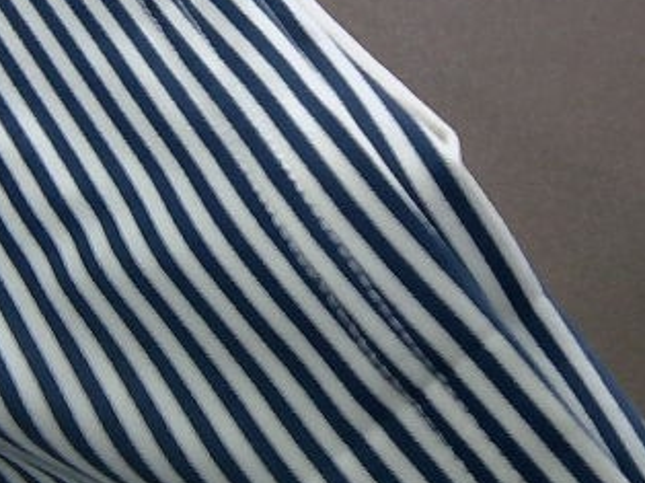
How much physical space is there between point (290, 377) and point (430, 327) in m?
0.027

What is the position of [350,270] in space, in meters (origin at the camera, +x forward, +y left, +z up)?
(0.175, -0.005, -0.005)

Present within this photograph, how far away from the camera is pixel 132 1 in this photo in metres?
0.212

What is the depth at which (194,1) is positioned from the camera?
0.210 meters

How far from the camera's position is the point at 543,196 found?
193 mm

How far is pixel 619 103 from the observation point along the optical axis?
19.9cm

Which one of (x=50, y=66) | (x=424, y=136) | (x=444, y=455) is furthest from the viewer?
(x=50, y=66)

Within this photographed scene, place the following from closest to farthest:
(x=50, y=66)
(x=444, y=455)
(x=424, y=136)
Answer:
(x=444, y=455)
(x=424, y=136)
(x=50, y=66)

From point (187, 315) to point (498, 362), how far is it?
0.191ft

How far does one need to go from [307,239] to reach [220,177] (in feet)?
0.073

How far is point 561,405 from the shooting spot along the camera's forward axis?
16.3cm

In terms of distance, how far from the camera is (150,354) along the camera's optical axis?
0.177 m

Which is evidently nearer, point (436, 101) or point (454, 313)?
point (454, 313)

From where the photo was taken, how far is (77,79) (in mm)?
205

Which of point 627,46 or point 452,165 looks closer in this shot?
point 452,165

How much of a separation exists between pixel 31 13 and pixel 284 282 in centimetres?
8.8

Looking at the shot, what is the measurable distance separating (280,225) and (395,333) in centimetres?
3.0

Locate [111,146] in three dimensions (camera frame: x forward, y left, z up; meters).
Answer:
(0.196, 0.042, 0.019)

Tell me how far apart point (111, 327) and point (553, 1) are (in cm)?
11.8

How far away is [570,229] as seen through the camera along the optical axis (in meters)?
0.190

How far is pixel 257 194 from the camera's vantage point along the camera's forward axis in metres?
0.183

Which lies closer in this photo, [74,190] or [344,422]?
[344,422]

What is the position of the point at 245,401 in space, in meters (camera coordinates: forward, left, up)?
(0.171, 0.014, -0.029)
